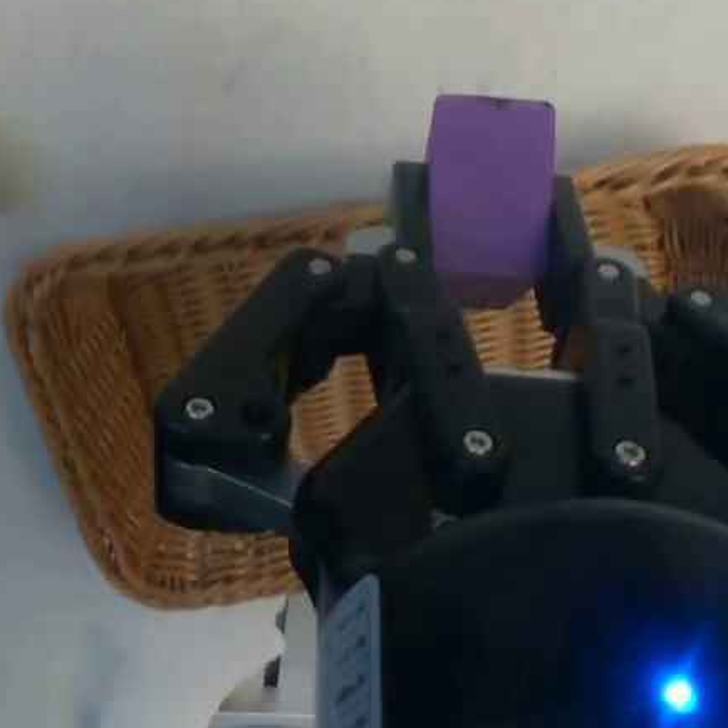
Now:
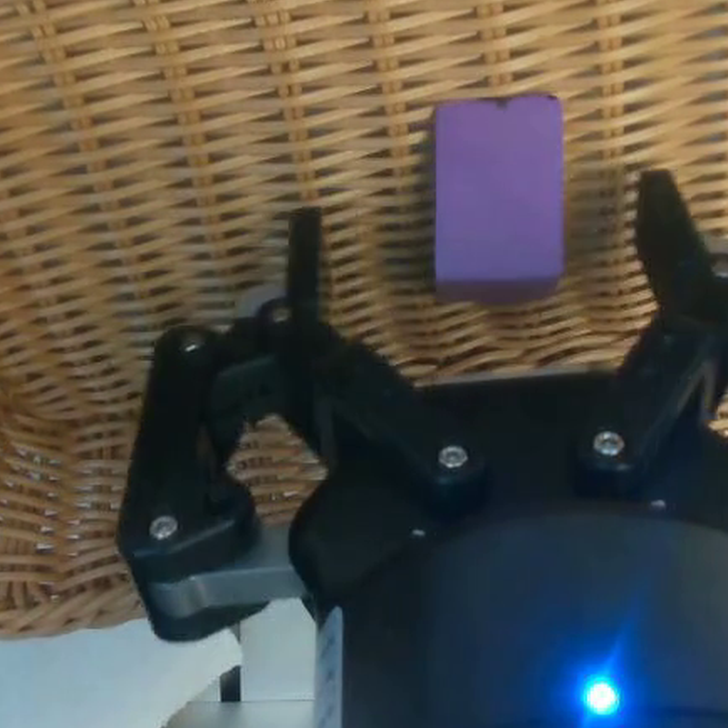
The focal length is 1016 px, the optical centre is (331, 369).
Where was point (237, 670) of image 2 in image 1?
[278, 660]
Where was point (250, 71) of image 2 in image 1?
hidden
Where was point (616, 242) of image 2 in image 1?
hidden
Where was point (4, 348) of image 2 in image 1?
hidden
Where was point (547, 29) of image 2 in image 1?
hidden
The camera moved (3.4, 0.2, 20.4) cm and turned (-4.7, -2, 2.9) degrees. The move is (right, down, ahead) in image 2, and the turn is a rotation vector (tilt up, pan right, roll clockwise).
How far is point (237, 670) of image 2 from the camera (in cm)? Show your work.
In image 1: (278, 660)
Lens distortion: small
With the camera's turn undone = (278, 660) rotated by (4.7, 2, -2.9) degrees = (327, 573)
Shift in y = 573 - 670 = -97 px
Pixels from centre = 573 - 369 = 204 px
Depth = (focal length × move down - pixels from centre × move ahead) / shift = (1016 × 0.2 - 204 × 20.4) / (-97) = (203.2 - 4161.6) / (-97) = -3958.4 / (-97) = 40.8 cm
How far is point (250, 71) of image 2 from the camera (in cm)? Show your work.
In image 1: hidden, so can't triangulate
Depth ≈ 23.8 cm
